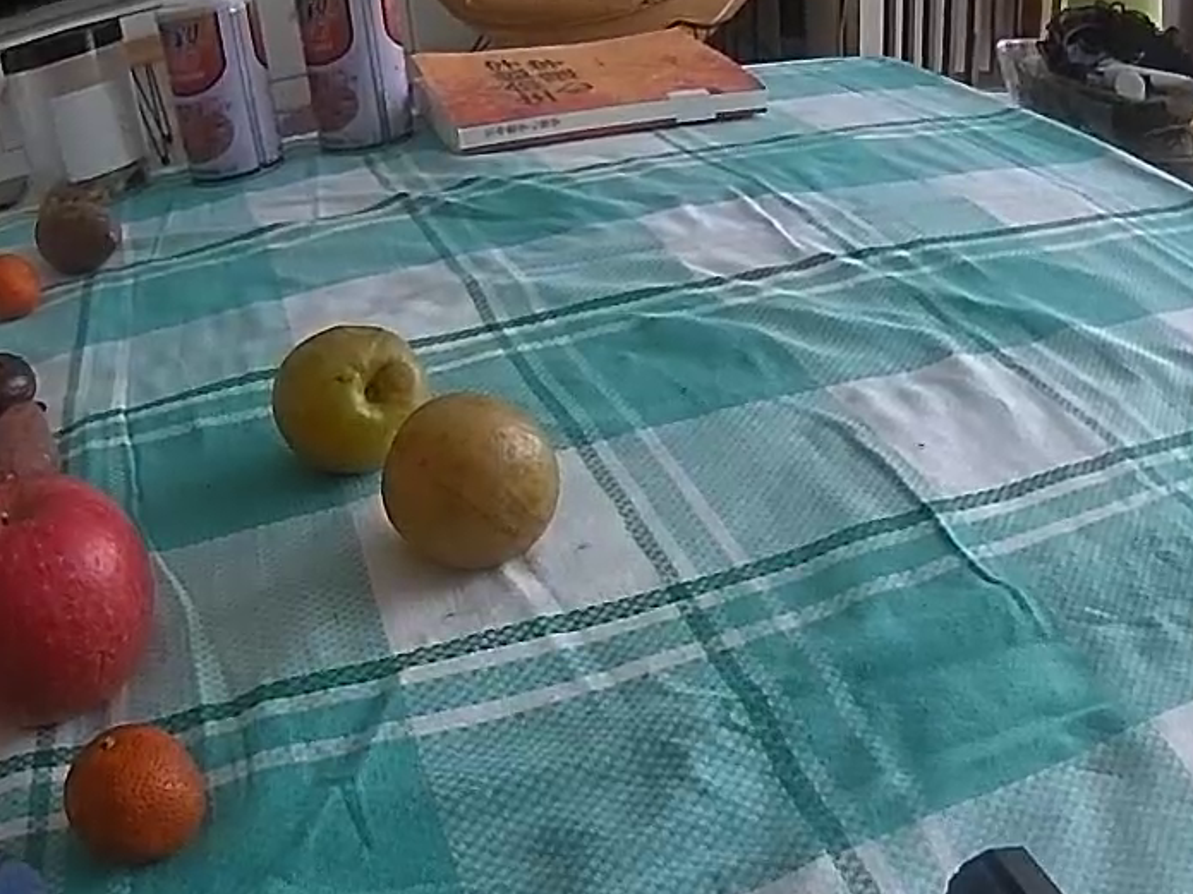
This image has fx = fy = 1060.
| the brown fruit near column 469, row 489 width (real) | 1.9 inches |
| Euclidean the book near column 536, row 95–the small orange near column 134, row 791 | 21.0 inches |
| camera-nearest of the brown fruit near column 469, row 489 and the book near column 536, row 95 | the brown fruit |
